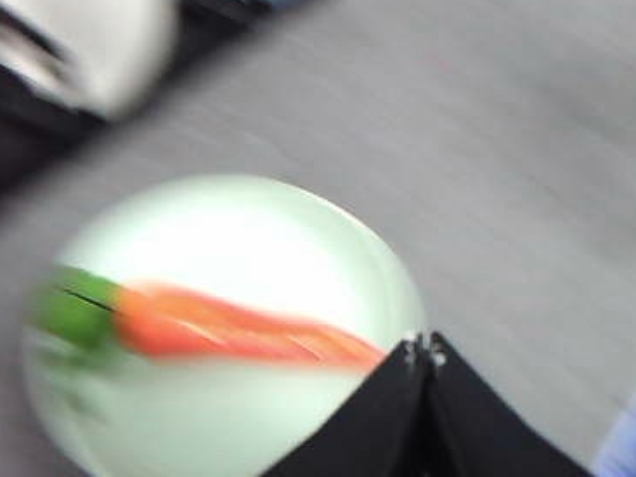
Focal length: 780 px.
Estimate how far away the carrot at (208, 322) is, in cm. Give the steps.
Real size ≈ 12.1 cm
Endpoints: (114, 317), (339, 329)
Size in pixels = √((339 − 114)² + (329 − 317)²) = 225 px
Distance from the camera = focal length × real size / size in pixels = 780 × 12.1 / 225 = 41.9 cm
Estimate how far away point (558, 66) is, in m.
0.61
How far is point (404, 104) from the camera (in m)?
0.58
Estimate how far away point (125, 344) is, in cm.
42.8
